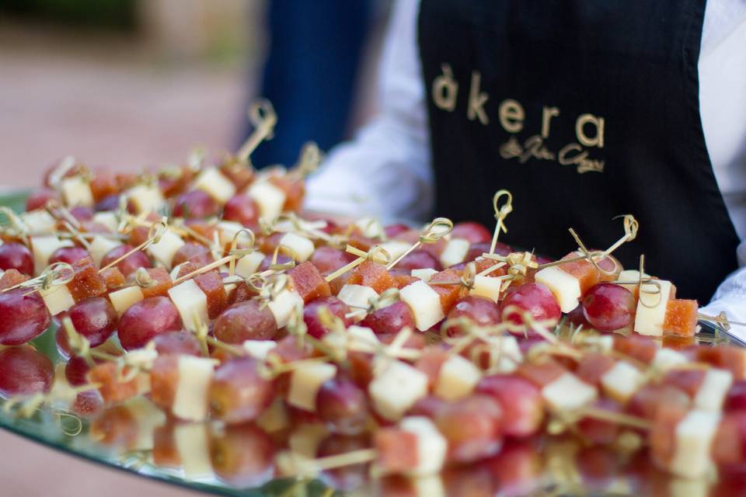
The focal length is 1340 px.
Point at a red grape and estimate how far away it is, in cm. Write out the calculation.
Location: (515, 403)
Opposite edges: (493, 375), (538, 430)
Span in pixels = sqrt((538 - 493)**2 + (430 - 375)**2) = 71 px
Physical span ~ 2.7 cm
Depth = focal length * physical span / span in pixels = 1340 * 2.7 / 71 = 51.0 cm
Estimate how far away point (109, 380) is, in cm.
53.0
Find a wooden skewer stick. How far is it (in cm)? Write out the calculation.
Location: (147, 243)
Opposite edges: (99, 272), (168, 223)
Span in pixels = sqrt((168 - 99)**2 + (272 - 223)**2) = 85 px
Physical span ~ 4.0 cm
Depth = focal length * physical span / span in pixels = 1340 * 4.0 / 85 = 63.1 cm
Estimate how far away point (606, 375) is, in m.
0.51
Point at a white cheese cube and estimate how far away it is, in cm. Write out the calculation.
Location: (694, 444)
Opposite edges: (684, 477), (704, 411)
Span in pixels = sqrt((704 - 684)**2 + (477 - 411)**2) = 69 px
Physical span ~ 2.5 cm
Depth = focal length * physical span / span in pixels = 1340 * 2.5 / 69 = 48.6 cm
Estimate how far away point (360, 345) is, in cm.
51.7
